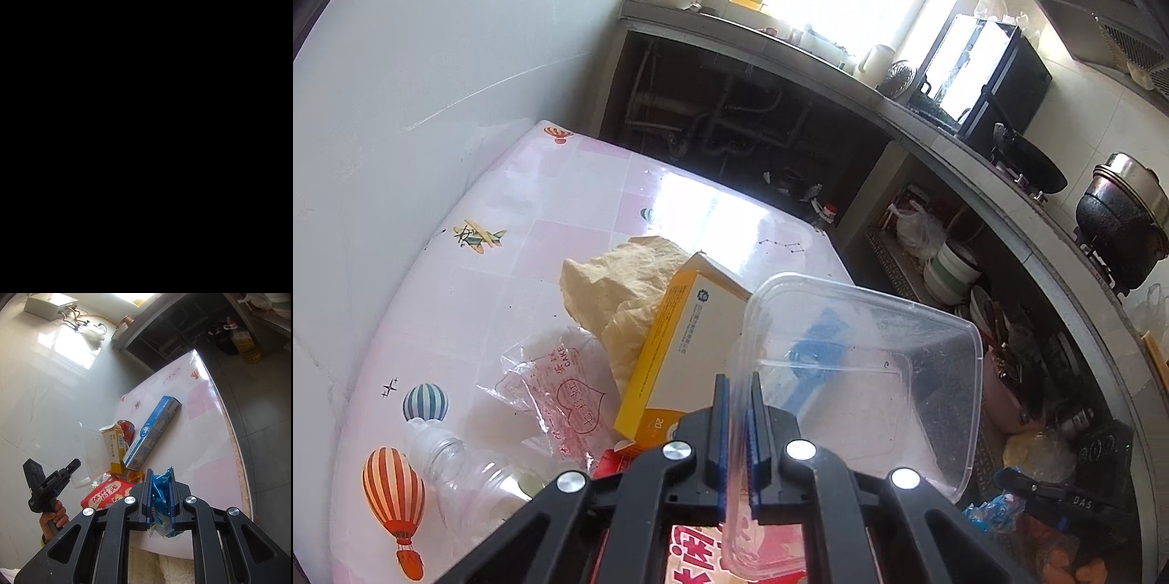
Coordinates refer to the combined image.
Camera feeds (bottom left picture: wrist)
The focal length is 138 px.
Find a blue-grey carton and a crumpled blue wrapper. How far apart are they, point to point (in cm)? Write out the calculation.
Blue-grey carton: pixel (154, 432), depth ≈ 31.7 cm
Crumpled blue wrapper: pixel (161, 503), depth ≈ 9.4 cm
Offset in the image plane ≈ 6.8 cm
Depth offset = 31.7 − 9.4 = 22.3 cm
Total distance = √(offset in the image plane² + depth offset²) = √(6.8² + 22.3²) = 23.3 cm
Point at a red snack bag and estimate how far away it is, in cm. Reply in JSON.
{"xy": [106, 494], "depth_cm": 29.4}
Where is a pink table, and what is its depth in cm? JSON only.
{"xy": [203, 449], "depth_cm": 22.1}
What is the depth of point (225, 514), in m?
0.07
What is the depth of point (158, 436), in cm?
32.8
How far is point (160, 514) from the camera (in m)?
0.09
